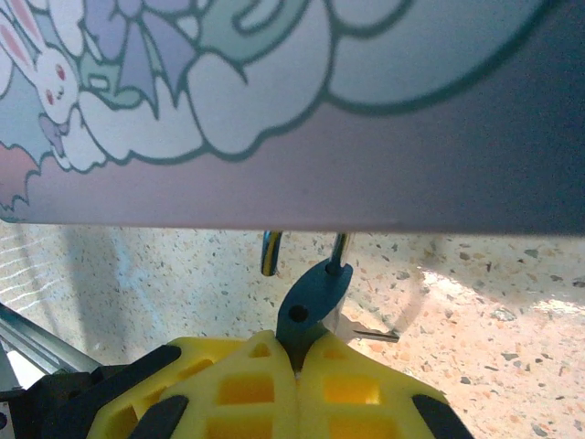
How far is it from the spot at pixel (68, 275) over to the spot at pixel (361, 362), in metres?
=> 0.290 metres
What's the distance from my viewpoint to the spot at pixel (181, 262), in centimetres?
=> 18.7 centimetres
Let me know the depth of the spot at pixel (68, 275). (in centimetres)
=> 28.8 centimetres
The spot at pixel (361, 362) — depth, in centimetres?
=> 7.5 centimetres
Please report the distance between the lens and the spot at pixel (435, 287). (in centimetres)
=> 11.1 centimetres
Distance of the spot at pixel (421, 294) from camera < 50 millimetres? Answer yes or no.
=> no
